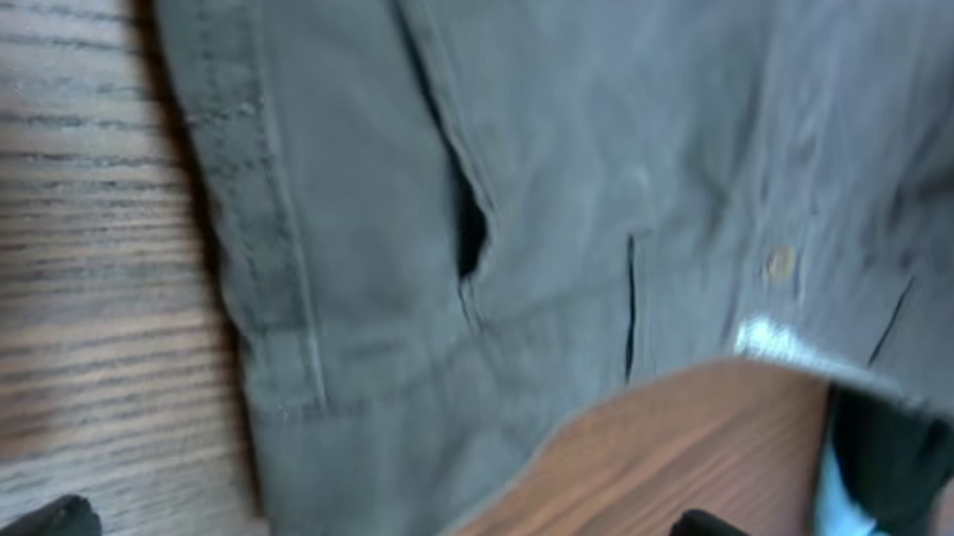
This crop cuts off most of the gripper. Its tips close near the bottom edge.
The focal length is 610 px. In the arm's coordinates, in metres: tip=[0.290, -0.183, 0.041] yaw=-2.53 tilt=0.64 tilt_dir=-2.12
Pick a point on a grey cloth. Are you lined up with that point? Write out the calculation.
Grey cloth: at (700, 134)
Going straight down, the gripper lands at: (255, 427)
Error right in the picture ≈ 0.169 m
Error up in the picture ≈ 0.071 m
Picture right, in the arm's axes = (cos(yaw), sin(yaw)) = (cos(-2.53), sin(-2.53)) = (-0.819, -0.574)
Picture up, in the arm's axes = (-sin(yaw), cos(yaw)) = (0.574, -0.819)
Move = error right * picture right + error up * picture up = 0.169 * (-0.819, -0.574) + 0.071 * (0.574, -0.819) = (-0.098, -0.155) m
Target = tip + move = (0.290, -0.183) + (-0.098, -0.155) = (0.192, -0.338) m
Distance to move = sqrt((-0.098)^2 + (-0.155)^2) = 0.183 m
Lined up (within 0.02 m)? 0.183 >= 0.02, so no
